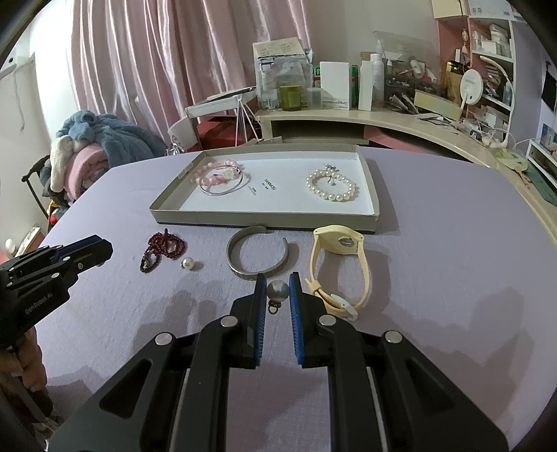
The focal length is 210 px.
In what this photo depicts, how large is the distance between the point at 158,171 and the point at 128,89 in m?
1.066

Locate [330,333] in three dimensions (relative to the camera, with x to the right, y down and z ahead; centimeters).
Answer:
(1.9, 4.0, 7.1)

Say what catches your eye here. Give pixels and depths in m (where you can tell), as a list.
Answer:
- loose pearl earring [188,263]: 0.214 m
- pink bead bracelet [216,174]
- dark red bead strand [162,247]
- lavender tabletop [435,261]: 0.184 m
- silver cuff [257,256]: 0.221 m
- pearl bracelet [332,188]

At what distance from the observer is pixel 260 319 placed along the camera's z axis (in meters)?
0.083

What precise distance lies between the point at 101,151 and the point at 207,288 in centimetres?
103.6

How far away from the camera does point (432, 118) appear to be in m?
0.602

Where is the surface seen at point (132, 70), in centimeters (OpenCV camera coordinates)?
(-86.7, -92.6, 78.9)

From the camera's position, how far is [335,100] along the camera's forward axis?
0.671m

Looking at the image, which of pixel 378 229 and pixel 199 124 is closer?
pixel 378 229

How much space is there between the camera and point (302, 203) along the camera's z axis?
274mm

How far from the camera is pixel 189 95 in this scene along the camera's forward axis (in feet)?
3.018

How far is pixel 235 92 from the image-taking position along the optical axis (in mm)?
668

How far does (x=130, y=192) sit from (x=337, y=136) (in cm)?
67.6

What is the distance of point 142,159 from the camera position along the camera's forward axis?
0.972m

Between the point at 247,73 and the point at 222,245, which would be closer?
the point at 222,245

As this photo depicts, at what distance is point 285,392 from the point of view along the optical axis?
12.2 centimetres

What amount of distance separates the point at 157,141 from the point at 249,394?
1349 millimetres

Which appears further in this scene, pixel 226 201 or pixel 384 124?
pixel 384 124
